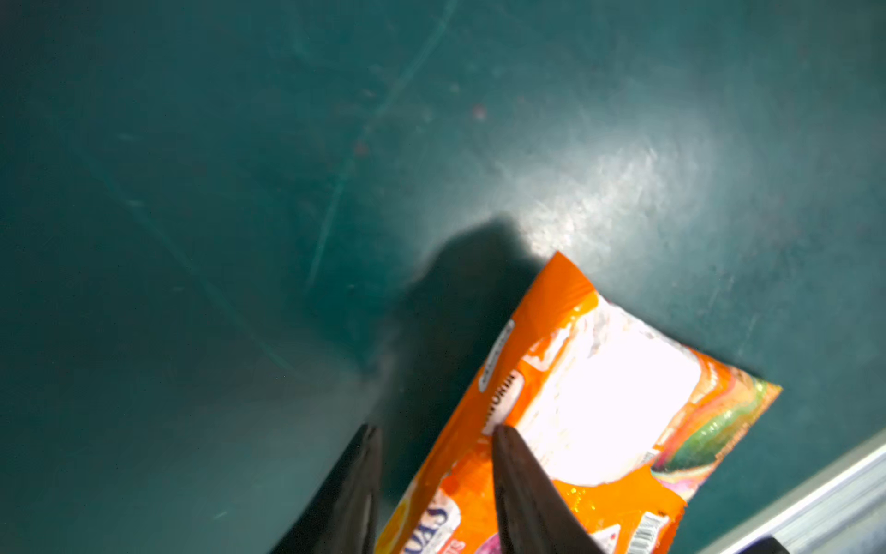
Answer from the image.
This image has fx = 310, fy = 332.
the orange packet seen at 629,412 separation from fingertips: 7.4 cm
